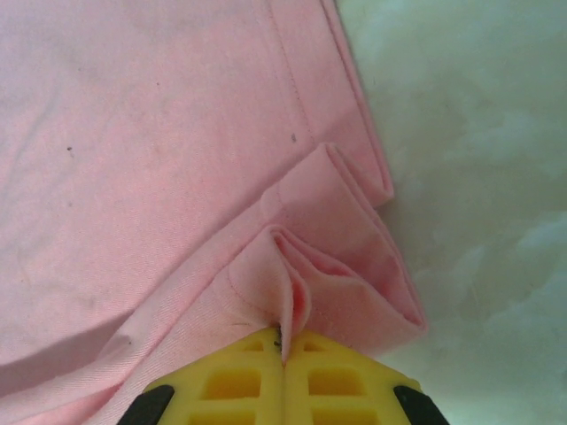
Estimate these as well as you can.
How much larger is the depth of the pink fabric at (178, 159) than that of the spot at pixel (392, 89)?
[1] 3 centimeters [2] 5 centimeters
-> [1] 3 centimeters
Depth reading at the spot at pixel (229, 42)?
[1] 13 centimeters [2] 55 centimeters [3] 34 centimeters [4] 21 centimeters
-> [1] 13 centimeters
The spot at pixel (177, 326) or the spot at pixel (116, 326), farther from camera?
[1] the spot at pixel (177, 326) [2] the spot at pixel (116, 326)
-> [2] the spot at pixel (116, 326)
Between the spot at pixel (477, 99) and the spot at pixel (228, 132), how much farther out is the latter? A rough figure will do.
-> 3 centimeters
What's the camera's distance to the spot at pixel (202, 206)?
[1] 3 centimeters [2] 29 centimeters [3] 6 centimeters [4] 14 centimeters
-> [4] 14 centimeters
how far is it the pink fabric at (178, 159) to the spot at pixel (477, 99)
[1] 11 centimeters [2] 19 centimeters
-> [1] 11 centimeters
